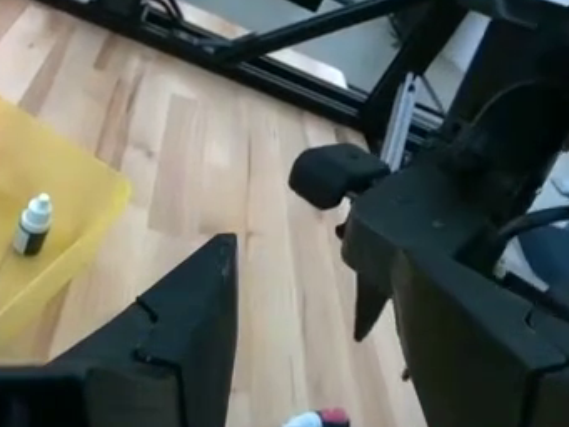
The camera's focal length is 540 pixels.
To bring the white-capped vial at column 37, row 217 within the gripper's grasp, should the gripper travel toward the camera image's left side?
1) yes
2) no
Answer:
1)
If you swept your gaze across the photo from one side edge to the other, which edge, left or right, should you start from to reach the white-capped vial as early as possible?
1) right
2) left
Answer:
2)
